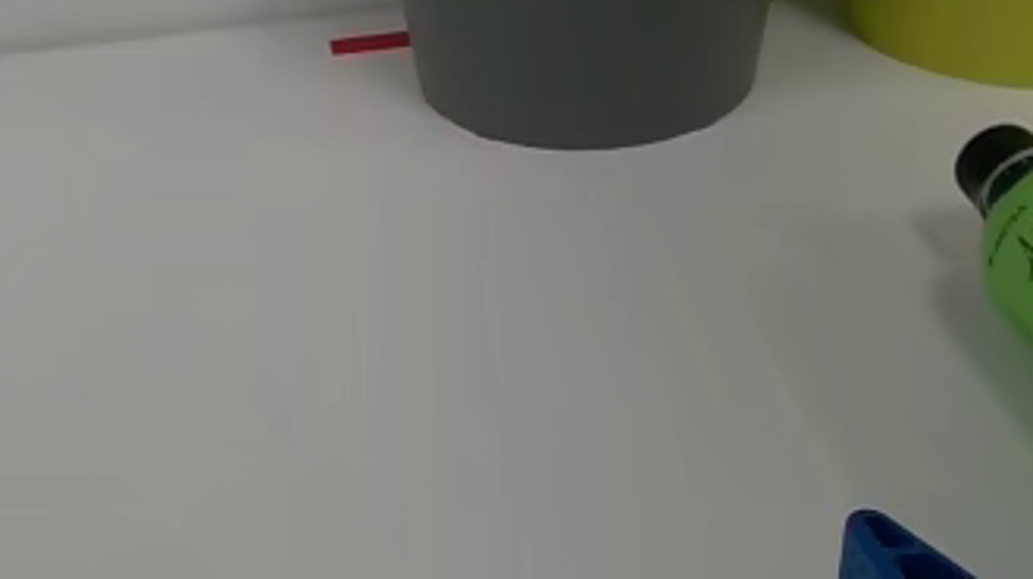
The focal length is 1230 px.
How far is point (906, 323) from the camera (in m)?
0.402
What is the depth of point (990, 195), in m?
0.402
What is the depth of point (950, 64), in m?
0.541
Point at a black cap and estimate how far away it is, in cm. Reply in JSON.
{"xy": [987, 164], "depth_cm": 41.0}
